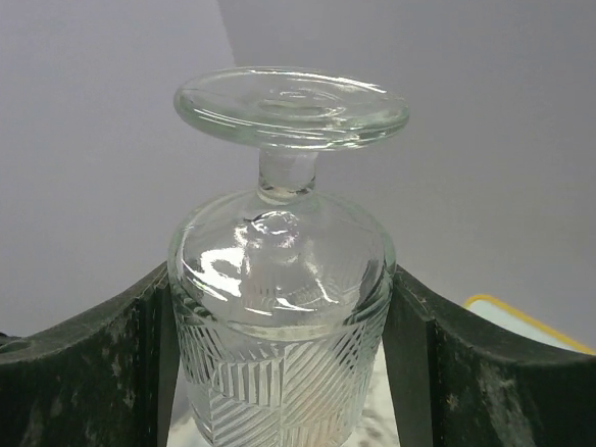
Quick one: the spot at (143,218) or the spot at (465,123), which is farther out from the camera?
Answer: the spot at (143,218)
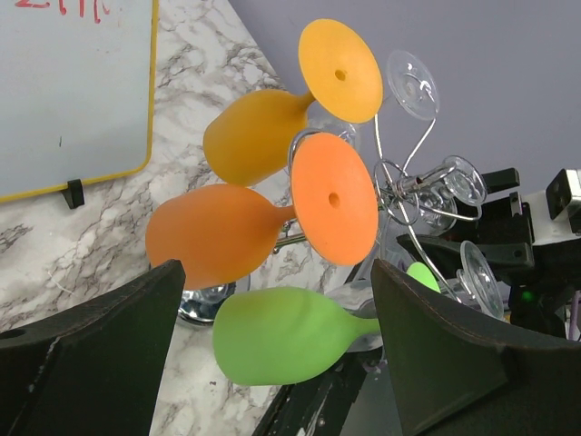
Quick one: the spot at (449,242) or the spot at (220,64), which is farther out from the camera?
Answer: the spot at (220,64)
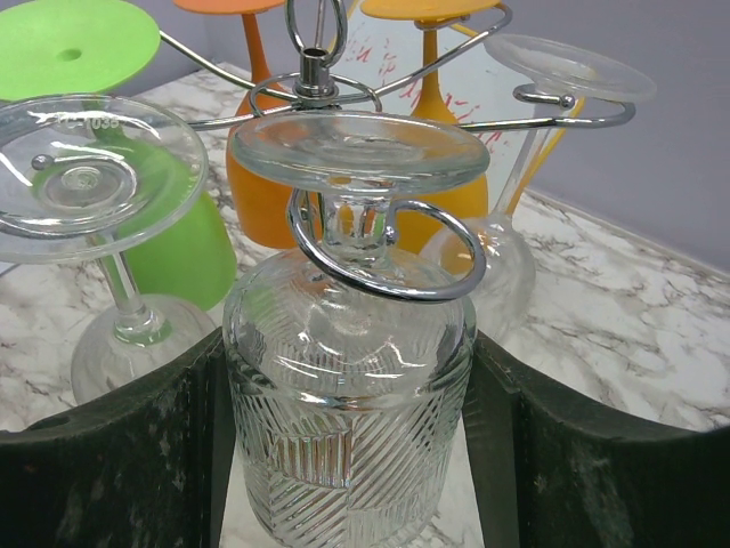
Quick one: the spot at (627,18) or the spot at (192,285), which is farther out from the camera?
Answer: the spot at (627,18)
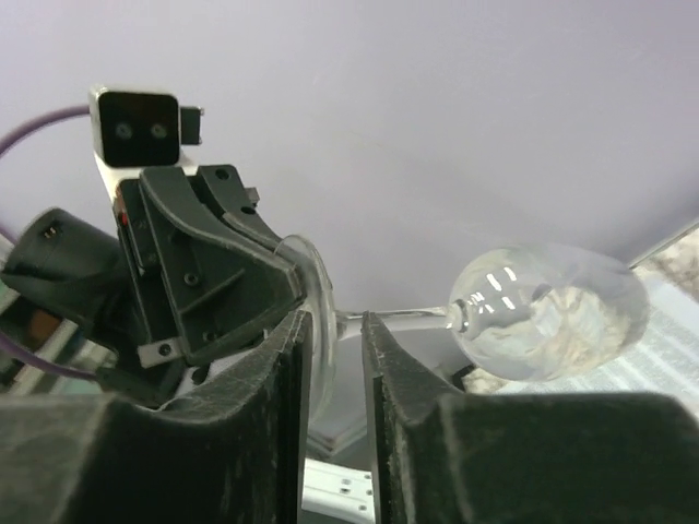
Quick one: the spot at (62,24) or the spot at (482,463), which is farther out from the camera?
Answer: the spot at (62,24)
